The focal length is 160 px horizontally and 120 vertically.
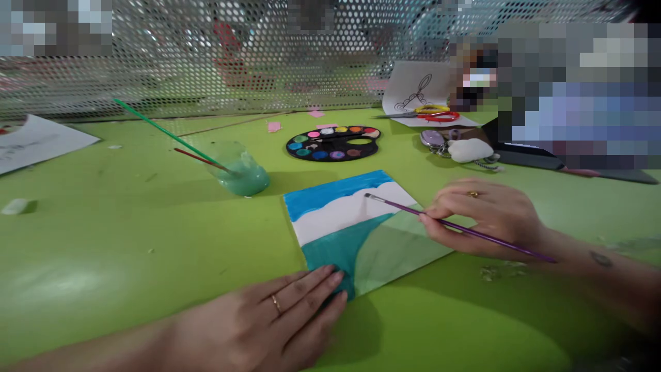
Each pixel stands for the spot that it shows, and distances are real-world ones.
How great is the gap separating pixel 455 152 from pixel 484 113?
28.3 centimetres

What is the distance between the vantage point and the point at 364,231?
209 mm

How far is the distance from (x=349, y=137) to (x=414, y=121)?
199 millimetres

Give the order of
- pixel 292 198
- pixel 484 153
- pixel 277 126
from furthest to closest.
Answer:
pixel 277 126 → pixel 484 153 → pixel 292 198

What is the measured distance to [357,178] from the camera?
27.5 cm

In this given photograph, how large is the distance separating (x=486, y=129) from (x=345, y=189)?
41.7 cm

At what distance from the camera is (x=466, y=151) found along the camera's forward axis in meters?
0.289

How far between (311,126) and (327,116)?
0.263 ft

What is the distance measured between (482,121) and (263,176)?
1.811 feet

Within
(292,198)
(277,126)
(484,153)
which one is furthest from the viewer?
(277,126)

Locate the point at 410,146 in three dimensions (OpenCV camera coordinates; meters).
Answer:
(0.161, -0.111, 0.348)

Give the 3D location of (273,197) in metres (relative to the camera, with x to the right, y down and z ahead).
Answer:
(-0.098, 0.025, 0.251)

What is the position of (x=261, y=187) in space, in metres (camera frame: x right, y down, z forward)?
(-0.120, 0.004, 0.257)

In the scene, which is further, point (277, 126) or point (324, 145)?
point (277, 126)

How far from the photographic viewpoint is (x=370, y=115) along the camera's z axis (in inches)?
17.60

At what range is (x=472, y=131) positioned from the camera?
393mm

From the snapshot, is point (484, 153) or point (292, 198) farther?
point (484, 153)

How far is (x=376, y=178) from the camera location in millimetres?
276

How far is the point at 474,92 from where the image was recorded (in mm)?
438

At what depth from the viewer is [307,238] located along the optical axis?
20.2cm

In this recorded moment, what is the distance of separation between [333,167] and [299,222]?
0.474 ft

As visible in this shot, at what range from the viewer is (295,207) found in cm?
23.4
